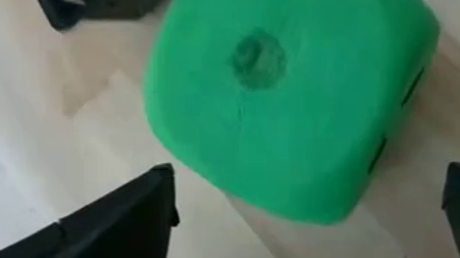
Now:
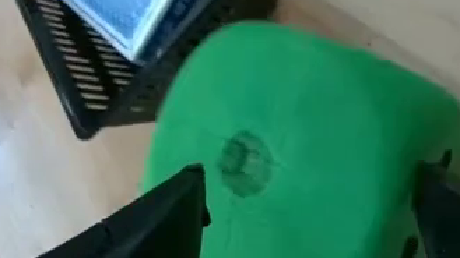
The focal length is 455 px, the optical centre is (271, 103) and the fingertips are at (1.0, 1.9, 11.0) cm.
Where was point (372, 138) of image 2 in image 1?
[383, 45]
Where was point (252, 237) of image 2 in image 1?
[262, 126]
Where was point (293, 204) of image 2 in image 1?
[304, 98]
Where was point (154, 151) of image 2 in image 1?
[162, 44]
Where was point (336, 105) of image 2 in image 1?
[353, 12]
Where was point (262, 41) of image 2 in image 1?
out of view
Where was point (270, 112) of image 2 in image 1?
[286, 14]
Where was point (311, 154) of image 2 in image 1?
[326, 54]
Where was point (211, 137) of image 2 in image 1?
[225, 34]
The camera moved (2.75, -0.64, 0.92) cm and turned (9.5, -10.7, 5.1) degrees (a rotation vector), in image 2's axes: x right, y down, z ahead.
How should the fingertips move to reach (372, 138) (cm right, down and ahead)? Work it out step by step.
Same point in image 1: (383, 45)
Lens distortion: small
Corrected for the turn = (383, 45) rotated by (-9.5, 10.7, -5.1) degrees = (474, 105)
Shift in x = 474 − 372 = 102 px
Pixels from centre = 474 − 271 = 203 px
Depth = (focal length × move right − pixels from centre × move ahead) / shift = (455 × 2.75 − 203 × 0.92) / 102 = (1251.25 − 186.76) / 102 = 1064.49 / 102 = 10.4 cm
Right of the camera = (x − centre x) × depth / focal length = (372 − 271) × 10.4 / 455 = 2.3 cm
Down from the camera = (y − centre y) × depth / focal length = (138 − 103) × 10.4 / 455 = 0.8 cm
Offset = (right, down, depth) − fingertips = (2.3, 0.8, 10.4) − (1.0, 1.9, 11.0) = (1.3, -1.1, -0.6) cm
Between the fingers? maybe
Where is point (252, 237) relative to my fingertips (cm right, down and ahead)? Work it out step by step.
Same point in image 1: (262, 126)
Lens distortion: small
Corrected for the turn = (262, 126) rotated by (-9.5, 10.7, -5.1) degrees = (354, 201)
Shift in x = 354 − 252 = 102 px
Pixels from centre = 354 − 271 = 83 px
Depth = (focal length × move right − pixels from centre × move ahead) / shift = (455 × 2.75 − 83 × 0.92) / 102 = (1251.25 − 76.36) / 102 = 1174.89 / 102 = 11.5 cm
Right of the camera = (x − centre x) × depth / focal length = (252 − 271) × 11.5 / 455 = -0.5 cm
Down from the camera = (y − centre y) × depth / focal length = (237 − 103) × 11.5 / 455 = 3.4 cm
Offset = (right, down, depth) − fingertips = (-0.5, 3.4, 11.5) − (1.0, 1.9, 11.0) = (-1.5, 1.5, 0.5) cm
Between the fingers? maybe
